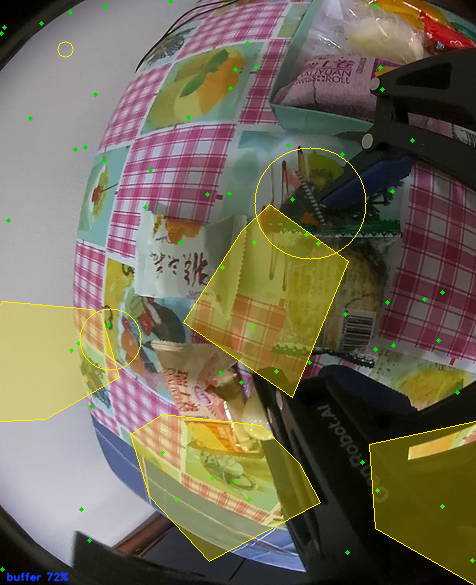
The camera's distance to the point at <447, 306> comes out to 10 cm.
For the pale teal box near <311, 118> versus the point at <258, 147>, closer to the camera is the pale teal box near <311, 118>.
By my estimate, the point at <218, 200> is 15 cm from the camera.
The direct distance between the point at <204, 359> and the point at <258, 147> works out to 14 cm.
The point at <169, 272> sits 14 cm from the camera.
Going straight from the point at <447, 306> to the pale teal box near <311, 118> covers 14 cm.
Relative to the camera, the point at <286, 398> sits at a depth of 6 cm.
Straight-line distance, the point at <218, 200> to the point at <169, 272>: 6 cm.
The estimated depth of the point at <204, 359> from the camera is 13 cm.
